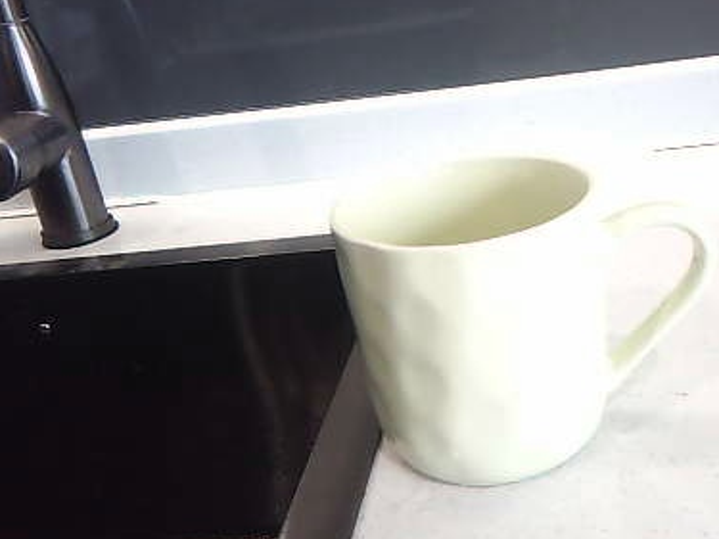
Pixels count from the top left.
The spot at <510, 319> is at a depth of 261 mm.
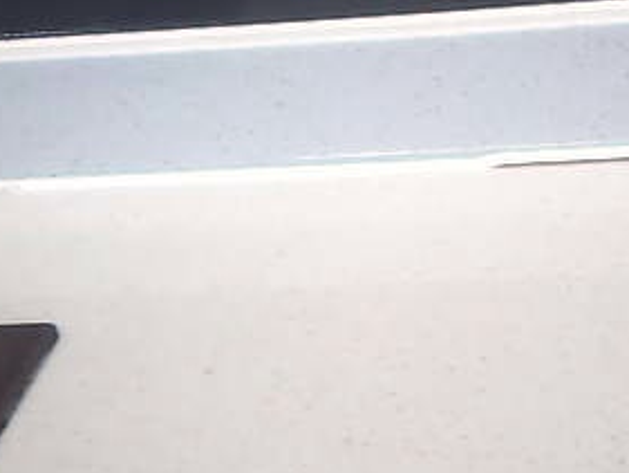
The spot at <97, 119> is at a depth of 401 mm.
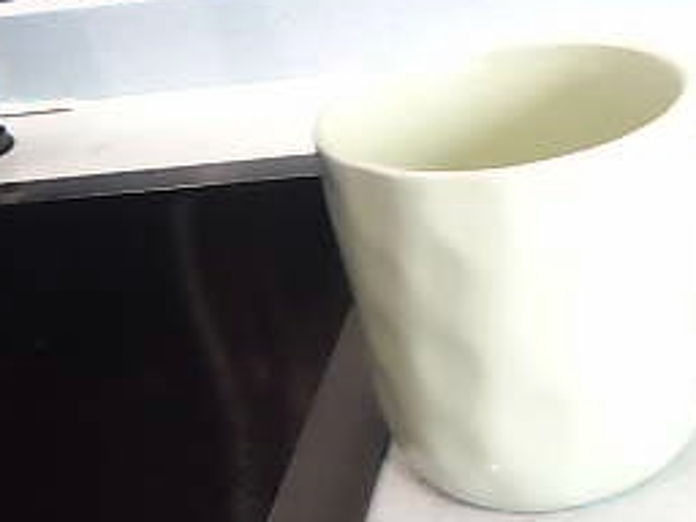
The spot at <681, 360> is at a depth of 286 mm.
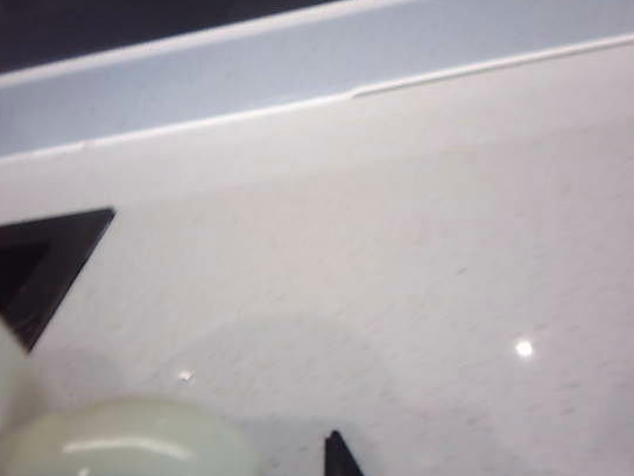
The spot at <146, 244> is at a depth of 262 mm.
